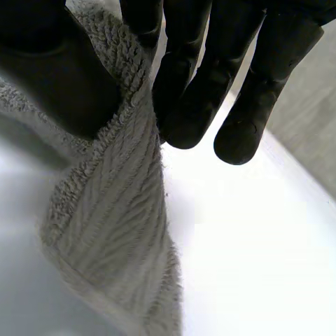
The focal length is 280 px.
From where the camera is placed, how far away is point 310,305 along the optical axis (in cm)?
30.8

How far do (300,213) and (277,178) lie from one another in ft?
0.209

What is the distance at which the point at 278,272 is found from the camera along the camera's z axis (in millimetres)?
311

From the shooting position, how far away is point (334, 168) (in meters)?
0.566

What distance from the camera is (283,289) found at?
299 millimetres

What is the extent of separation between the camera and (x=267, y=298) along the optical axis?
27.9 centimetres

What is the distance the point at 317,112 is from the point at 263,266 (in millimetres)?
405

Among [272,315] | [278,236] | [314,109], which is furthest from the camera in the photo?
[314,109]

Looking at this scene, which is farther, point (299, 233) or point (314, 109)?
point (314, 109)

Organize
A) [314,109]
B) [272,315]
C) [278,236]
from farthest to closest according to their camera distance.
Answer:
[314,109] > [278,236] > [272,315]

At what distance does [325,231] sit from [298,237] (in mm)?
88

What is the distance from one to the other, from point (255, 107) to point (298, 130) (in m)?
0.551

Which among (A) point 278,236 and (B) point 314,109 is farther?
(B) point 314,109

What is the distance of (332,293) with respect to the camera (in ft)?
1.128

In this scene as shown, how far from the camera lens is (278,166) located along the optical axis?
19.57 inches

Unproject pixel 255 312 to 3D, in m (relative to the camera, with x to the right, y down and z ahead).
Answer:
(0.080, 0.133, 0.260)

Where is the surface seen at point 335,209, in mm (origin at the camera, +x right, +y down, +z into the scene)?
(306, 75, 527)

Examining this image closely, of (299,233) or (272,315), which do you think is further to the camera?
(299,233)

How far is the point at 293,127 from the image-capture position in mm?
609

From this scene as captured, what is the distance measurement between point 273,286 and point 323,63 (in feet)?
1.562

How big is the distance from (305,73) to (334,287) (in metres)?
0.426

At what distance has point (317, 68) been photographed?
22.71 inches

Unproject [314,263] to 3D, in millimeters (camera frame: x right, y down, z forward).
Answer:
(184, 121, 361)
